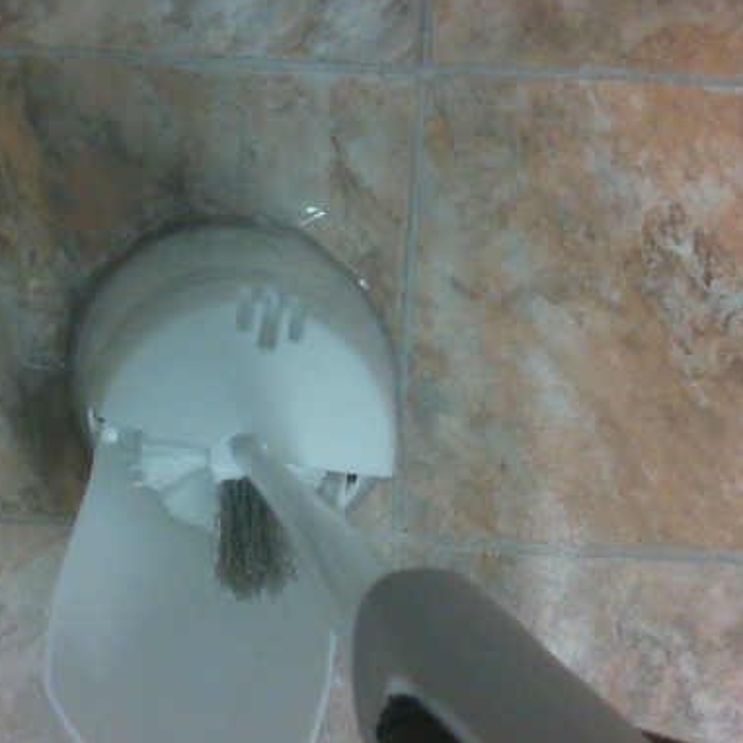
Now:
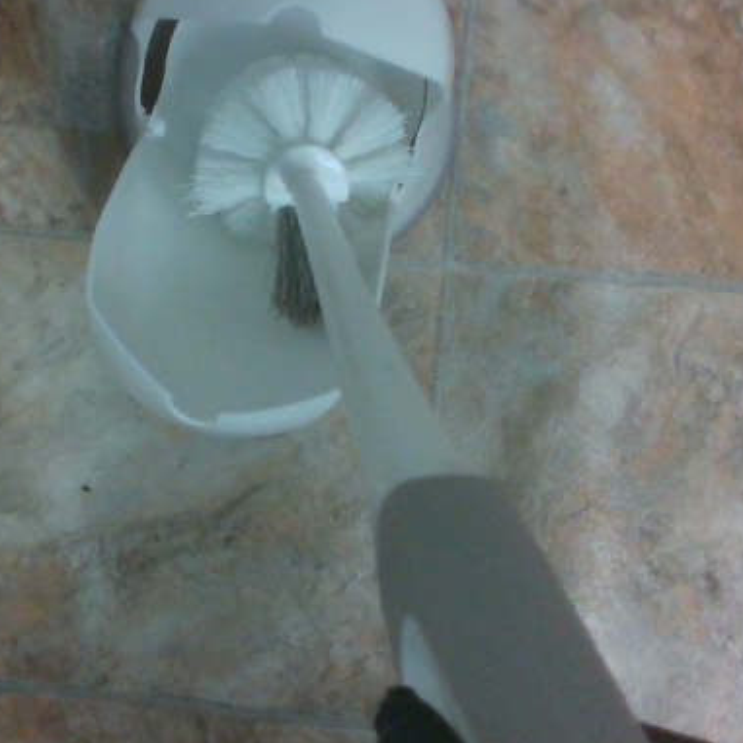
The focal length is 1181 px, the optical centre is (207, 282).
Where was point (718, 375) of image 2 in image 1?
[658, 640]
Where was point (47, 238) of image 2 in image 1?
[0, 524]
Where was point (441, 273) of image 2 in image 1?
[390, 548]
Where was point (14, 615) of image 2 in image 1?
out of view
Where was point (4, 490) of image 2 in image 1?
out of view
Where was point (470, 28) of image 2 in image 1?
[408, 311]
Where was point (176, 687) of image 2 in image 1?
out of view
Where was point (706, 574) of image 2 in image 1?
out of view
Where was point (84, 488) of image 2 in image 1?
out of view
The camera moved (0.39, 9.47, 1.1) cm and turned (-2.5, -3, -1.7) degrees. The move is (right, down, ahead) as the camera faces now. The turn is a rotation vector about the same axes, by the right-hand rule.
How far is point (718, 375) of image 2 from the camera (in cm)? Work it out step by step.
Match in image 1: (658, 640)
Lens distortion: small
With the camera's turn undone = (658, 640) rotated by (2.5, 3, 1.7) degrees = (714, 606)
Shift in y = 606 - 375 = 231 px
Pixels from centre = 606 - 282 = 324 px
Depth = (focal length · move down - pixels from centre · move ahead) / shift = (1181 · 9.47 - 324 · 1.1) / 231 = (11184.07 - 356.4) / 231 = 10827.67 / 231 = 46.9 cm
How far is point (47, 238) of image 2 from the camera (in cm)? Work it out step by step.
Match in image 1: (0, 524)
Lens distortion: small
With the camera's turn undone = (0, 524) rotated by (2.5, 3, 1.7) degrees = (58, 464)
Shift in y = 464 - 238 = 226 px
Pixels from centre = 464 - 282 = 182 px
Depth = (focal length · move down - pixels from centre · move ahead) / shift = (1181 · 9.47 - 182 · 1.1) / 226 = (11184.07 - 200.2) / 226 = 10983.87 / 226 = 48.6 cm
